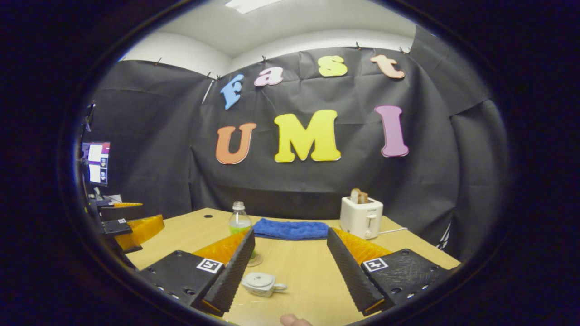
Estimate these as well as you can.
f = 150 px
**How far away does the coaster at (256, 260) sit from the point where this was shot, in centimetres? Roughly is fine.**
34cm.

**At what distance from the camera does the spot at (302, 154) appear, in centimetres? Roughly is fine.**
75cm.

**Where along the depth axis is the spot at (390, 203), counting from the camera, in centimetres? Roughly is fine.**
59cm.

